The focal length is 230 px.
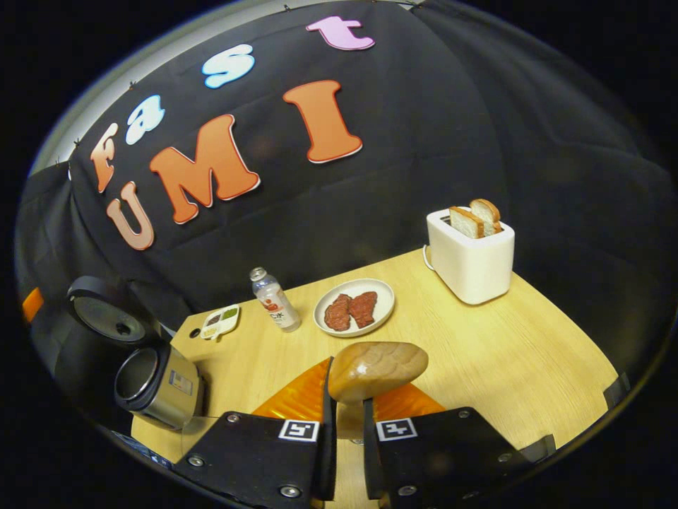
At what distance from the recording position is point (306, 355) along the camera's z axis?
1.379 ft

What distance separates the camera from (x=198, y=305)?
0.766 m

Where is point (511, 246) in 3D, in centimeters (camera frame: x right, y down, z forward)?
(30.0, -1.8, 31.0)

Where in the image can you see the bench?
(527, 353)

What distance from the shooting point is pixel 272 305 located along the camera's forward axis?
0.466 meters

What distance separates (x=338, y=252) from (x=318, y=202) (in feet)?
0.598

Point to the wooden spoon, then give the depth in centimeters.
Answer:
(377, 367), 7.9 centimeters

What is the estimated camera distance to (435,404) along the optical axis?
0.079 metres

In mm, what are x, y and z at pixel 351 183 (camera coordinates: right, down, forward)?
(33, -221, 593)

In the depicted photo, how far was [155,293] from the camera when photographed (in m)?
0.713

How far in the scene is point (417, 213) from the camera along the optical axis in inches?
25.27

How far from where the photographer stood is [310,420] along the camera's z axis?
0.073m

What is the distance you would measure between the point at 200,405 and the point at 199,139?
774 millimetres

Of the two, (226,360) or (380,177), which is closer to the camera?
(226,360)

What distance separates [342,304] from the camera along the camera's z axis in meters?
0.519

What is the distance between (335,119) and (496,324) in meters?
0.648

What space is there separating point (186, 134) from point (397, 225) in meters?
0.740

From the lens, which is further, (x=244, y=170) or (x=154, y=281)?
(x=154, y=281)

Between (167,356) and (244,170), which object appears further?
(244,170)
